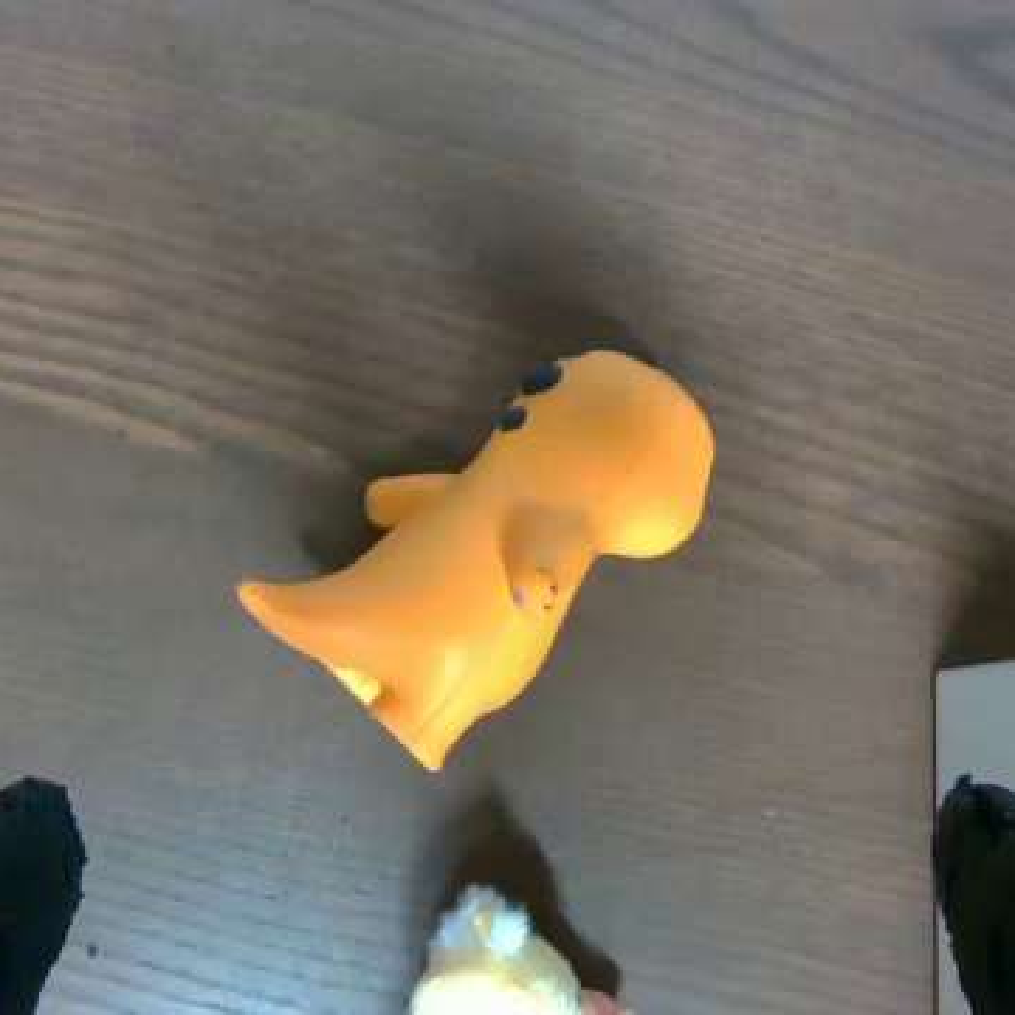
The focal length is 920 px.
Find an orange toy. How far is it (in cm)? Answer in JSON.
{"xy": [429, 621], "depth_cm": 24.4}
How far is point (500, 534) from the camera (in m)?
0.252
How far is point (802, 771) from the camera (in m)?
0.307
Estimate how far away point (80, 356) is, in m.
0.313
